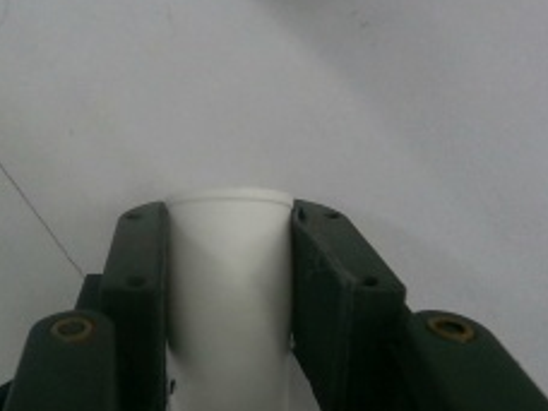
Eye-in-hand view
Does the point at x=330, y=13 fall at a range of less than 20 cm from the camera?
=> yes
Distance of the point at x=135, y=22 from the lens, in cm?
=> 12.2 cm
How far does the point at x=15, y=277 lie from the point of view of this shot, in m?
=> 0.107 m
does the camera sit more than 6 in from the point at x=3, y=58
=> no
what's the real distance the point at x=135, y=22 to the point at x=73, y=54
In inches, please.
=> 0.7 in
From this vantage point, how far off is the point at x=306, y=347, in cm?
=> 8.6 cm
